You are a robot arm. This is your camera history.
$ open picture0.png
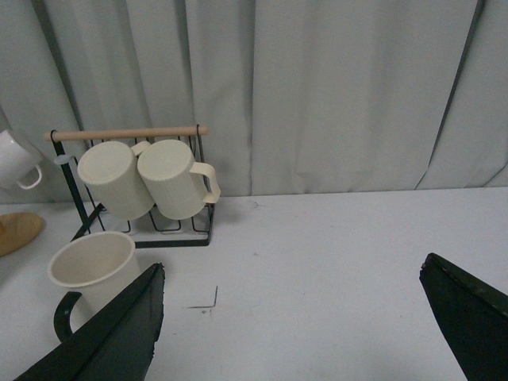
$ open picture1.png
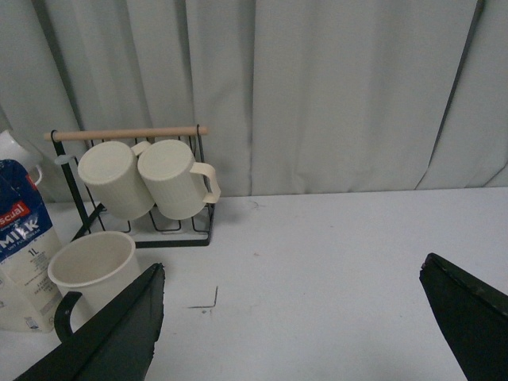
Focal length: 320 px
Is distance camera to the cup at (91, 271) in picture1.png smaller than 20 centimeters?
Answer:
No.
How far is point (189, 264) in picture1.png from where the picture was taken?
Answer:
About 48 centimeters.
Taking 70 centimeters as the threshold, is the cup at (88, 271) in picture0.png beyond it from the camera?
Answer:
No.
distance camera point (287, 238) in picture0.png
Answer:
About 53 centimeters.
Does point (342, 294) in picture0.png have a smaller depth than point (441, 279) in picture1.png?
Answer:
No.
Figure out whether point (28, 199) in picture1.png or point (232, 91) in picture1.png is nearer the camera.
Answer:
Point (28, 199) in picture1.png.
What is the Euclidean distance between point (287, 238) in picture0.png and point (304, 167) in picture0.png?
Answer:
About 15 centimeters.
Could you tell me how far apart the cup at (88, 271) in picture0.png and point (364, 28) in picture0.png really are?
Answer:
About 51 centimeters.
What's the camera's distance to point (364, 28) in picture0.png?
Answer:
About 45 centimeters.
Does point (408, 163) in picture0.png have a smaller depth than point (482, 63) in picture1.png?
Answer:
No.
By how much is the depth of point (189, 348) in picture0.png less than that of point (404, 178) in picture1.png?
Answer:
28 centimeters.
